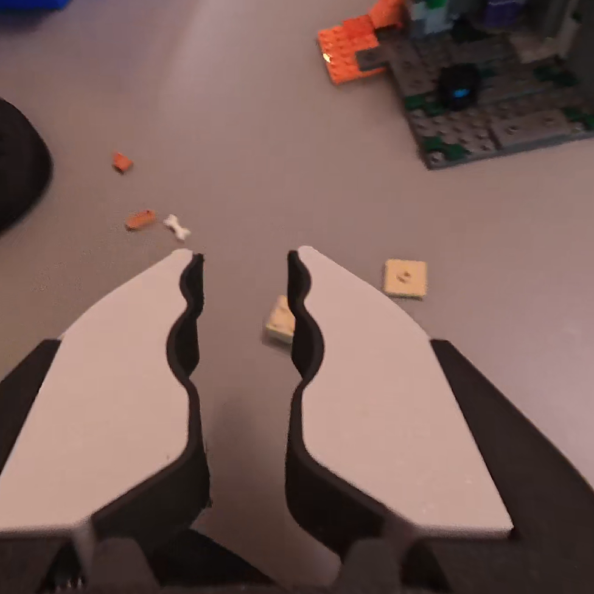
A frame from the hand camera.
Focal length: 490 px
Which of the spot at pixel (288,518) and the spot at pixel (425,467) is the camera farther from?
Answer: spot at pixel (288,518)
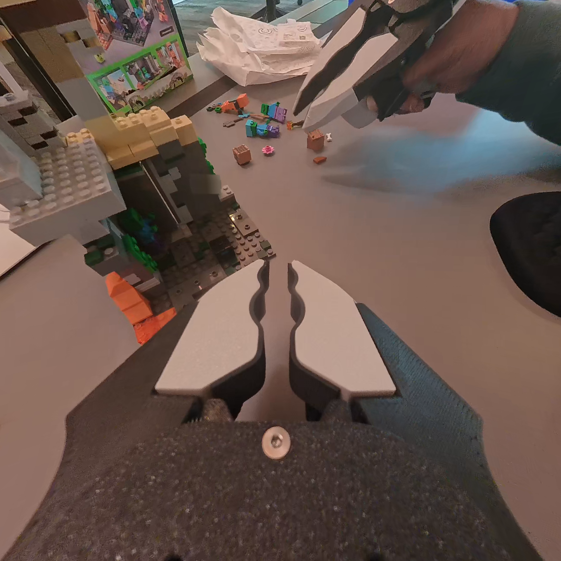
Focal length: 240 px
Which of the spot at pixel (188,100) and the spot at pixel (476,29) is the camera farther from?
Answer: spot at pixel (188,100)
